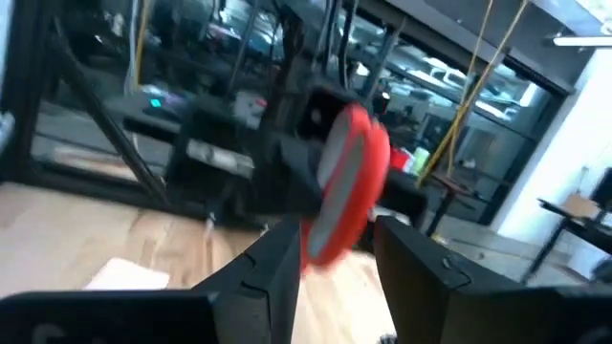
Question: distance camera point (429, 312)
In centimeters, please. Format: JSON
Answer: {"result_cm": 6.6}

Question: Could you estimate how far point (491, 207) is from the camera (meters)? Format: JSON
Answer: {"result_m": 4.760}

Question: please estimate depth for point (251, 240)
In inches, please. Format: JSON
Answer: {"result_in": 23.3}

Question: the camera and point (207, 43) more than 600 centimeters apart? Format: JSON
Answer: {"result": false}

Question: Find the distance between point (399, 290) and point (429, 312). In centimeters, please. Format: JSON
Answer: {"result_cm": 1.6}

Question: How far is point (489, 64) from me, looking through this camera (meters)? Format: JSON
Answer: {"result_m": 3.838}

